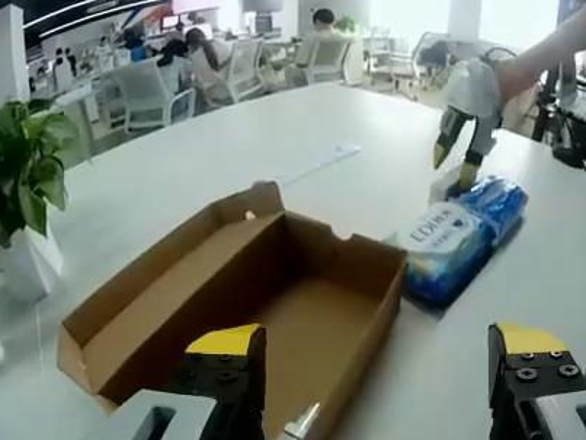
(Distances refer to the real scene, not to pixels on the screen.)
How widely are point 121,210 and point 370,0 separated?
5.643 meters

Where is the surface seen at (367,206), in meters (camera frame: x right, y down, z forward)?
(0.123, -0.023, 0.501)

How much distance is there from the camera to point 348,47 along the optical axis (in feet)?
9.066

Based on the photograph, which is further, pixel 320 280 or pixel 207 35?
pixel 207 35

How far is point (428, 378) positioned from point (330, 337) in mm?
111

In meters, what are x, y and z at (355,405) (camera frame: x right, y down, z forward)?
(0.048, 0.177, 0.250)

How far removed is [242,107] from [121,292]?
2.768ft

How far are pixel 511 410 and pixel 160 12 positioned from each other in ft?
22.731

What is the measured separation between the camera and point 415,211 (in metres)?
0.475

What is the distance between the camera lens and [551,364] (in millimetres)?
60

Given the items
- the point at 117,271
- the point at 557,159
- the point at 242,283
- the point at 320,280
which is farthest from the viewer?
the point at 557,159

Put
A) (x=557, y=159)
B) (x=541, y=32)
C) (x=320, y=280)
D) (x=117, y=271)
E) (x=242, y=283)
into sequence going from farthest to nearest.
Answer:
(x=541, y=32) → (x=557, y=159) → (x=117, y=271) → (x=320, y=280) → (x=242, y=283)

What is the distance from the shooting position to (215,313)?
299 millimetres

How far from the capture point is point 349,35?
2.741m

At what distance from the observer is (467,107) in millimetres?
321

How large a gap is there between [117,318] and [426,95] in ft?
13.406

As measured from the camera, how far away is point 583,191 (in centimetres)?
45.0

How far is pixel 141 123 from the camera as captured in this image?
7.505 feet

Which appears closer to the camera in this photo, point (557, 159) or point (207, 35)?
point (557, 159)

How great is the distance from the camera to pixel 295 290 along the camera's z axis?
1.214 ft

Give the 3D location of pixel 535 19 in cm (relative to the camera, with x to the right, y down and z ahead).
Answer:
(332.7, -292.9, 267.8)

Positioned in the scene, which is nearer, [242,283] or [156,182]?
[242,283]

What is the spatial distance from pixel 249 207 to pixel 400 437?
32.0 cm
